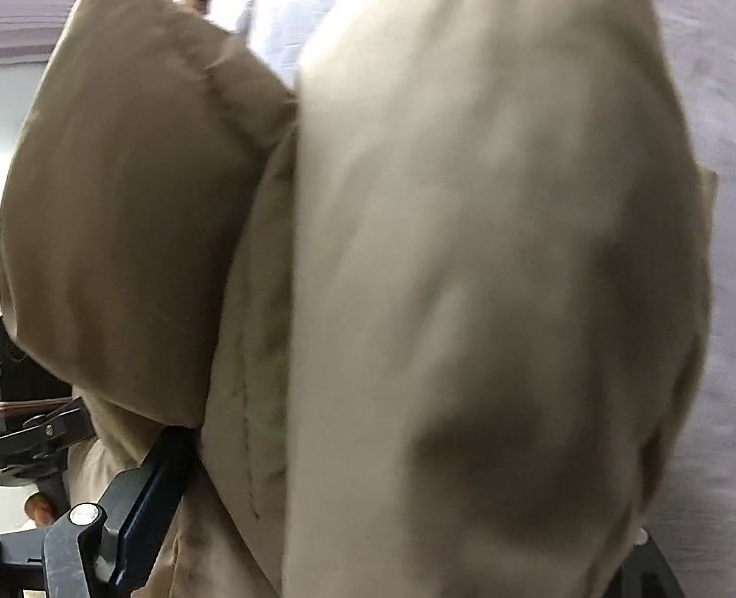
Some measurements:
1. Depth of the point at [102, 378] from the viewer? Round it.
8 cm
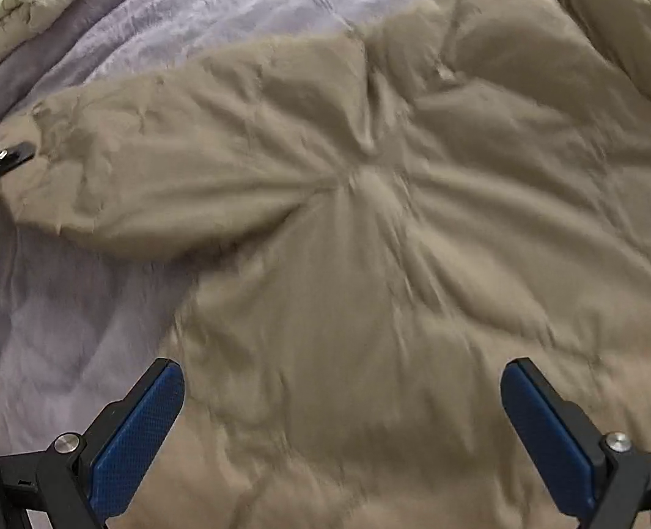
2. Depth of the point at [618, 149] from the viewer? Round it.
15 cm
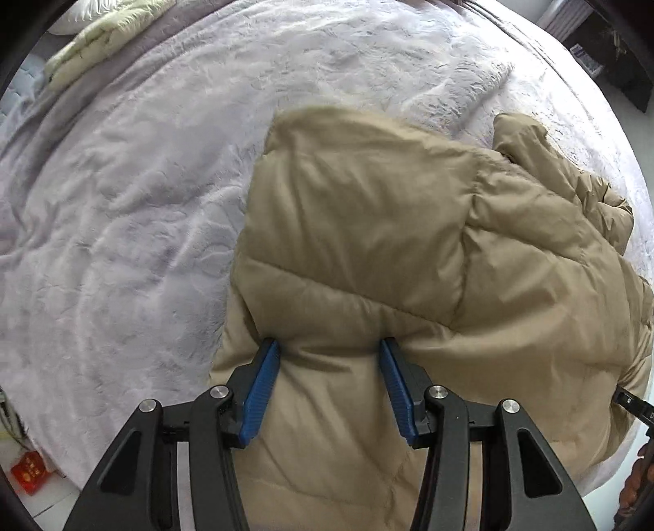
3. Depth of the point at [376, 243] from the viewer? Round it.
10 cm
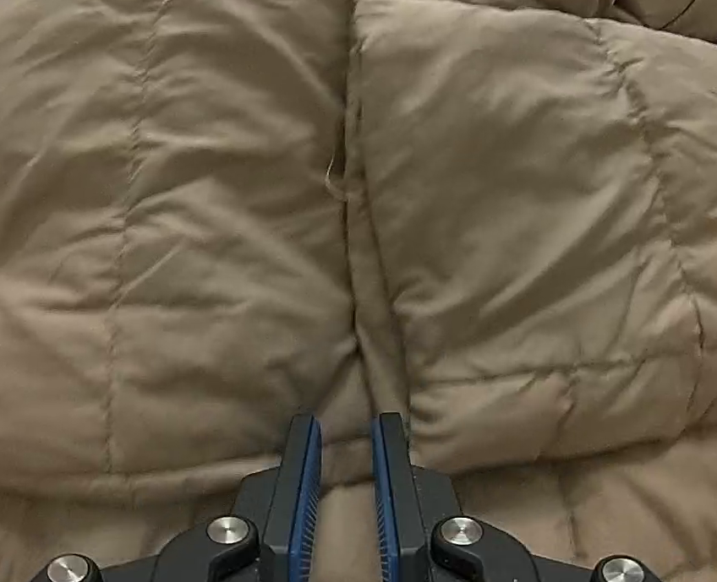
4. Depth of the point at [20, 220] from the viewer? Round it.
12 cm
